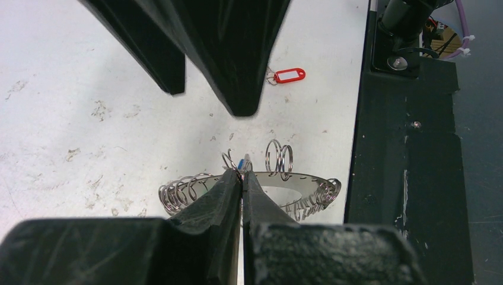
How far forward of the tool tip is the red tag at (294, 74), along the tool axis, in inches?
Roughly 9.7 inches.
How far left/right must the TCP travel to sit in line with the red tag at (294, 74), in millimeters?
69 millimeters right.
